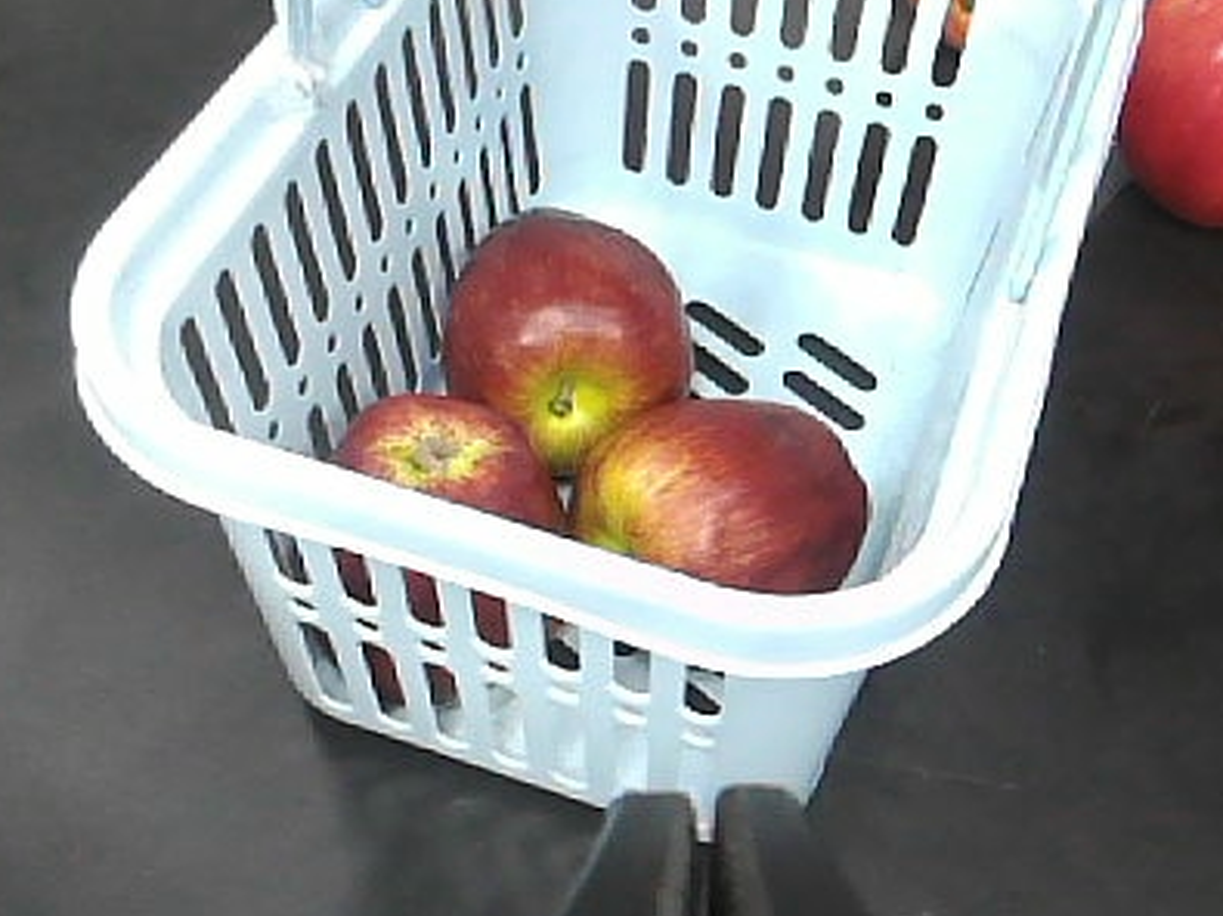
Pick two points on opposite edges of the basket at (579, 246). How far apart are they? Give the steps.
True span: about 18.9 cm
Endpoints: (173, 142), (1049, 368)
Span in pixels = sqrt((1049 - 173)^2 + (368 - 142)^2) = 905 px
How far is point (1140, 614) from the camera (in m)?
0.451
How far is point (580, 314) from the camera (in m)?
0.410
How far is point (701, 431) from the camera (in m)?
0.388
